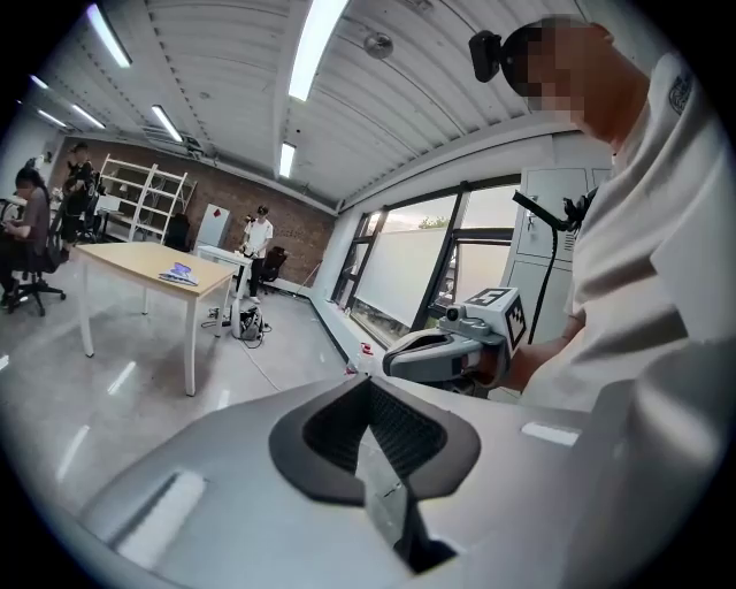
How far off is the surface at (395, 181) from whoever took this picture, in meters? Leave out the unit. 2.462
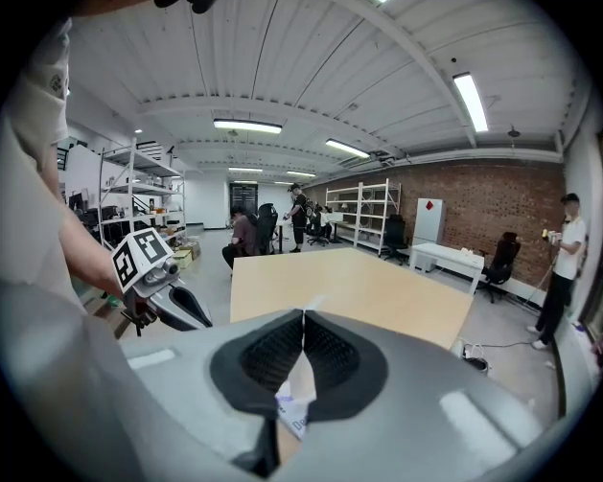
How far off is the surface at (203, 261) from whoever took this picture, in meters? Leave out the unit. 2.769
